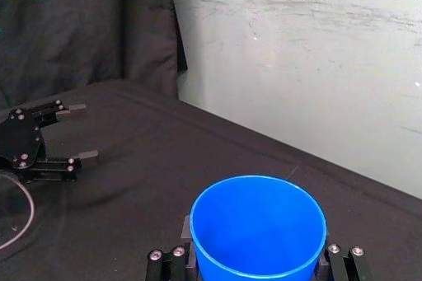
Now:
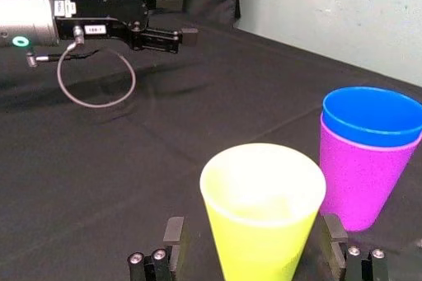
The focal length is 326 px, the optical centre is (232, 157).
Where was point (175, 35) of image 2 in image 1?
[70, 164]
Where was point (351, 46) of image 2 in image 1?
[295, 100]
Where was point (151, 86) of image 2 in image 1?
[66, 195]
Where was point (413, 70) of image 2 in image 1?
[355, 125]
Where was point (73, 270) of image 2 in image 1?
out of view
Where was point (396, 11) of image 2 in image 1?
[331, 69]
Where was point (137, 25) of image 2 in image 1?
[23, 159]
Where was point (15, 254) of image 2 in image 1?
out of view
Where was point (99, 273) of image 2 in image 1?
out of view
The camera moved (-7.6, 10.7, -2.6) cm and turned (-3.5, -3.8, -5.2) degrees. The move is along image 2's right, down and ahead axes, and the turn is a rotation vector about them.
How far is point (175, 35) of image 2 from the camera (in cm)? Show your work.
Match in image 1: (70, 164)
Lens distortion: small
Without the rotation = (70, 164) rotated by (3.5, 3.8, 5.2) degrees = (97, 131)
Parallax in y = 131 - 35 = 96 px
Pixels from centre = 131 - 157 = -26 px
Depth = (focal length * move down - pixels from centre * move ahead) / parallax = (326 * 10.7 - (-26) * (-2.6)) / 96 = (3488.2 - 67.6) / 96 = 3420.6 / 96 = 35.6 cm
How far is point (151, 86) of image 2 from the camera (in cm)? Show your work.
Match in image 1: (66, 195)
Lens distortion: small
Without the rotation = (66, 195) rotated by (3.5, 3.8, 5.2) degrees = (91, 160)
Parallax in y = 160 - 86 = 74 px
Pixels from centre = 160 - 157 = 3 px
Depth = (focal length * move down - pixels from centre * move ahead) / parallax = (326 * 10.7 - 3 * (-2.6)) / 74 = (3488.2 - (-7.8)) / 74 = 3496 / 74 = 47.2 cm
